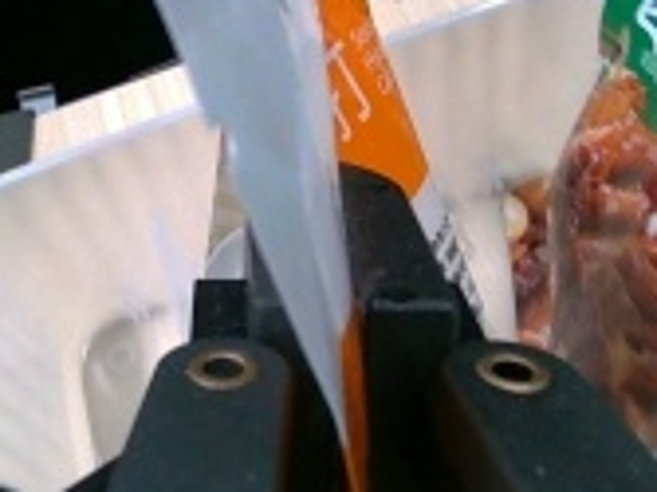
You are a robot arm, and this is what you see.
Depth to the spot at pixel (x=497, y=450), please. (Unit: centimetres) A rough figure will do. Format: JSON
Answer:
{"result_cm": 6}
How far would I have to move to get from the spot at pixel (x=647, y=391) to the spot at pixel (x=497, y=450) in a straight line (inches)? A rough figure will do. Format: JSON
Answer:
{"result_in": 7}
